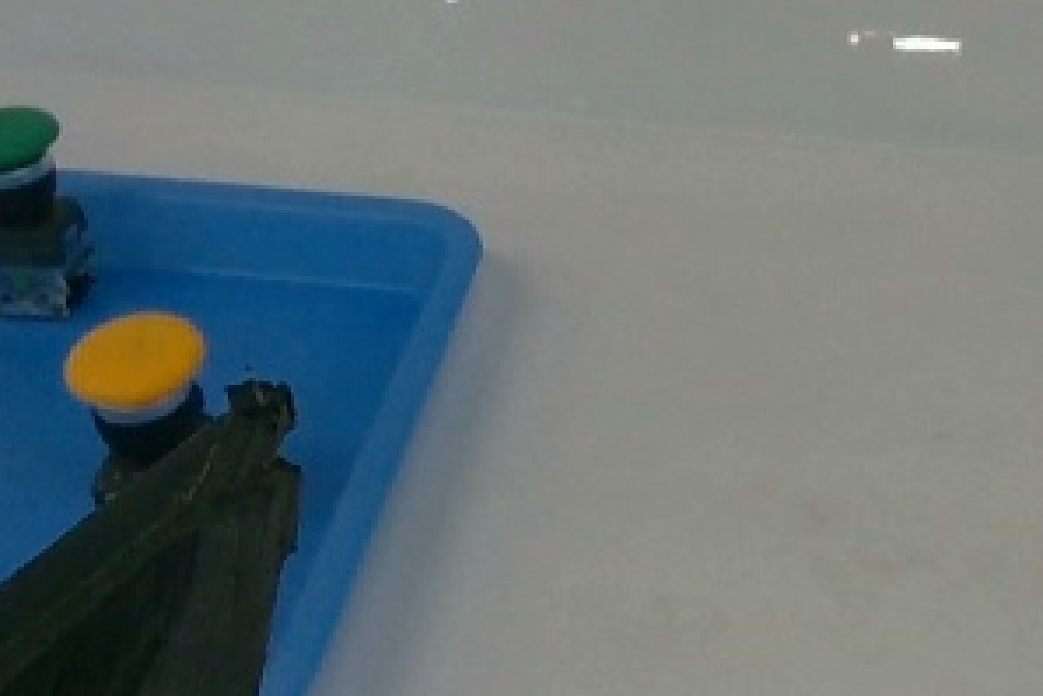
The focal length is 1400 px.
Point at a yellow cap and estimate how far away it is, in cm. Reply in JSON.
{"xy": [138, 361], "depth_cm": 40.2}
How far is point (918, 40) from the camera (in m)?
0.693
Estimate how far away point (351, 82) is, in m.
0.707
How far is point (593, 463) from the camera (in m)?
0.485
